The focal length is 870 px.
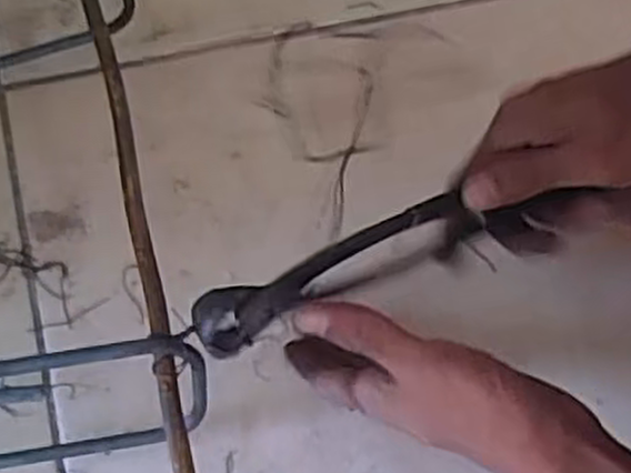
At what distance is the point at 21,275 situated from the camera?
463 millimetres

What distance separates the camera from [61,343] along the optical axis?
45.3cm

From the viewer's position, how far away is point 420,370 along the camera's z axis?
341 millimetres

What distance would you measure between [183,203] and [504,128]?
0.193 m

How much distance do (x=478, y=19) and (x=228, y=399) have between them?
29.6 cm

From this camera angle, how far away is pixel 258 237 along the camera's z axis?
0.490 m

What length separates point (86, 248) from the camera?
471mm

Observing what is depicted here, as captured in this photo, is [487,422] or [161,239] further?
[161,239]

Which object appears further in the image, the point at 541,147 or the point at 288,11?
the point at 288,11

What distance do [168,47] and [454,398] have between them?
0.304m

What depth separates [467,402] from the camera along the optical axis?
337 mm

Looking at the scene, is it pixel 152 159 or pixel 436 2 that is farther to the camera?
pixel 436 2

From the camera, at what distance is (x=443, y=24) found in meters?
0.562

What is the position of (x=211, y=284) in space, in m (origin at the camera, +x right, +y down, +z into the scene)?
(-0.057, 0.027, 0.474)

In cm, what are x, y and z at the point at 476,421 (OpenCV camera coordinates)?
(6.3, 7.3, 33.9)

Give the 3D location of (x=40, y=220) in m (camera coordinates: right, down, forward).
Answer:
(-0.153, -0.009, 0.480)

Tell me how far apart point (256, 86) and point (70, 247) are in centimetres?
14.8

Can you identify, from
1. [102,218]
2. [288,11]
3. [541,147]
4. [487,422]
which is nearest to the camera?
[487,422]

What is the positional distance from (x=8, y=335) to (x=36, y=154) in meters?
0.111

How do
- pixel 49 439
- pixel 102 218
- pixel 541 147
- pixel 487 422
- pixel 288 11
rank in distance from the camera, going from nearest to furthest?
pixel 487 422
pixel 541 147
pixel 49 439
pixel 102 218
pixel 288 11

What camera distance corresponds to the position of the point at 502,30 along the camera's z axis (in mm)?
565

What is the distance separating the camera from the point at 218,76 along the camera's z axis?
530 mm

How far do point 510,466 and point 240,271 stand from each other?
19.7cm
